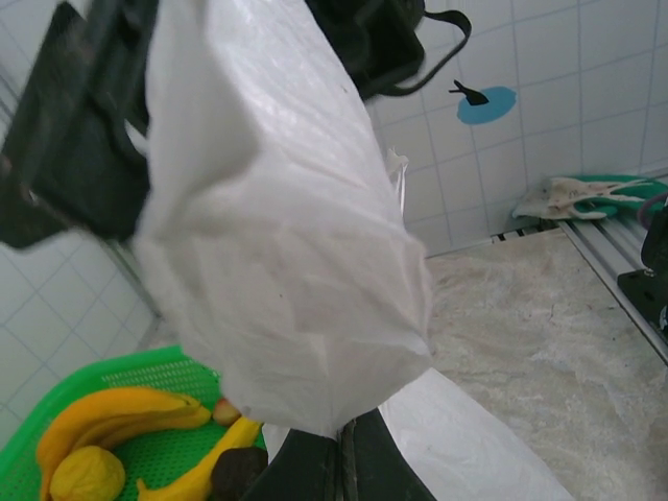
(1) In this image, is the plastic bag @ [284, 268] less than 3.5 inches from the tips of the fingers?
Solution: yep
